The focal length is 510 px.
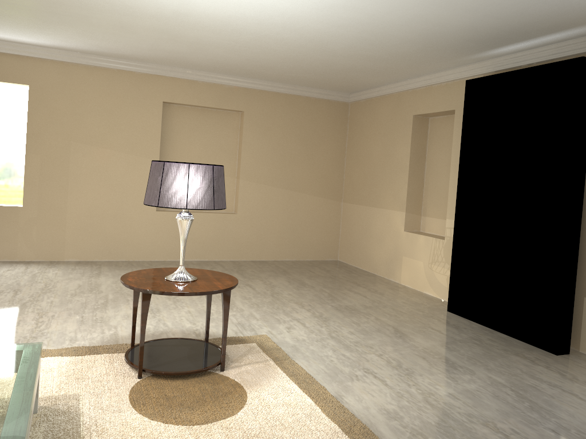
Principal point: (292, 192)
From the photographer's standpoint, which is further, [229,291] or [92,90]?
[92,90]

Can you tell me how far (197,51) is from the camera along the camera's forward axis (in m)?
5.24

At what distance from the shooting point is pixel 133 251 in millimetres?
6094

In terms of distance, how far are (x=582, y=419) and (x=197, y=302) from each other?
2.95m

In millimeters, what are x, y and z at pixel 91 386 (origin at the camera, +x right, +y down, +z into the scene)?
(-1024, 990, 2580)

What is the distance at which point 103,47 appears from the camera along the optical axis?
5.34 metres

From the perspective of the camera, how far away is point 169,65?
6.06m

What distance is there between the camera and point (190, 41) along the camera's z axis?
15.9ft

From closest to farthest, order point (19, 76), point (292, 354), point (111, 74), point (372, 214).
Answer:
point (292, 354) → point (19, 76) → point (111, 74) → point (372, 214)

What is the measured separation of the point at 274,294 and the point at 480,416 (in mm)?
2574

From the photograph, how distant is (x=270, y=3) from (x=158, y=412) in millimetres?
2710

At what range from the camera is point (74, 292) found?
4432 mm

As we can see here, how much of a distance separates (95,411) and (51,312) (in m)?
1.75

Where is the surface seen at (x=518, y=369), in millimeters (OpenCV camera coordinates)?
(1468, 1156, 3303)

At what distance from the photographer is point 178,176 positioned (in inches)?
108

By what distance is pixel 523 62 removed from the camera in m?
4.34

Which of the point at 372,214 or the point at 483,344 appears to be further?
the point at 372,214

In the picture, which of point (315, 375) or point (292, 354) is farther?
point (292, 354)

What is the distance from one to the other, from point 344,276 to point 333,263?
2.76 feet

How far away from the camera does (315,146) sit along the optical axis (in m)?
6.97

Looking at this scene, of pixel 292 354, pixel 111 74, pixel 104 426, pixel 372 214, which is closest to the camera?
pixel 104 426

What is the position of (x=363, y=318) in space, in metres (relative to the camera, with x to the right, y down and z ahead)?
(0.60, 1.06, 4.27)

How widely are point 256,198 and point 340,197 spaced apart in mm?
1257
